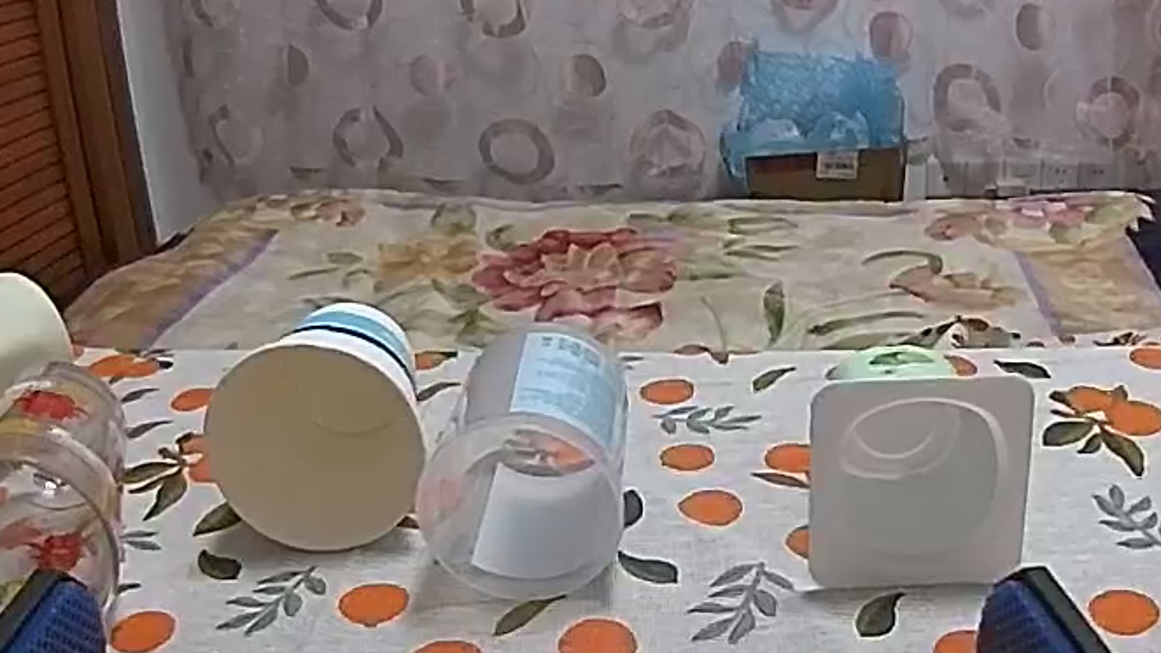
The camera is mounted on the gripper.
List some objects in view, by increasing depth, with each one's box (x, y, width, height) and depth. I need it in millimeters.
white cylindrical container: [205, 303, 221, 248], 328 mm
white cylindrical container: [419, 327, 208, 273], 348 mm
cardboard box: [744, 147, 161, 56], 1955 mm
blue plastic bag: [721, 46, 184, 141], 2091 mm

